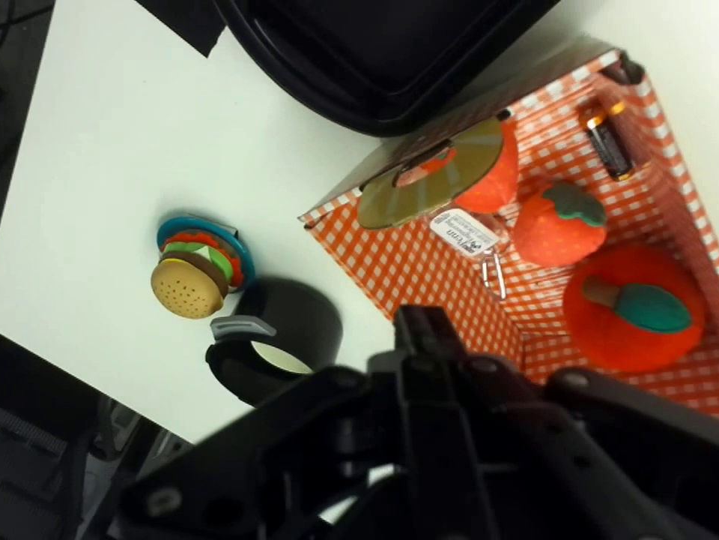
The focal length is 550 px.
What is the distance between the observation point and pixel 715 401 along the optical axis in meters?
0.370

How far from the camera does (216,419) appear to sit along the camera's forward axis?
30.22 inches

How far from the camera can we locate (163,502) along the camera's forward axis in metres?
0.084

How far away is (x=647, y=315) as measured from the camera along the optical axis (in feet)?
1.169

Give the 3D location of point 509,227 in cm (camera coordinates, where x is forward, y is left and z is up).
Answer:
(41.4, -11.0, 3.1)

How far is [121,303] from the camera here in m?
0.613

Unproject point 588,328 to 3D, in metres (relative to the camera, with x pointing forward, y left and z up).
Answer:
(0.388, -0.155, -0.040)

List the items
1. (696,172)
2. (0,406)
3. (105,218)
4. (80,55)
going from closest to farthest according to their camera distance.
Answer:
(696,172) → (80,55) → (105,218) → (0,406)

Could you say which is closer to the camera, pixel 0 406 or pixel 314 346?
pixel 314 346

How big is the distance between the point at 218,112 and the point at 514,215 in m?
0.229

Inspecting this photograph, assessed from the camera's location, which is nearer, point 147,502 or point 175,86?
point 147,502

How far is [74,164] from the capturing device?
0.473 meters

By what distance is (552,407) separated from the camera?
0.350 ft

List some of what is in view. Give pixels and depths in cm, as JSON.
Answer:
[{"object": "likely battery", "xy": [607, 146], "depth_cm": 34.1}]

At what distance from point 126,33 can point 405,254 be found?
0.248 m

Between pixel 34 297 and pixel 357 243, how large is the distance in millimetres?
501

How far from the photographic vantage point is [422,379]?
0.404ft

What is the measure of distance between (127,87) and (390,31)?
0.673 feet
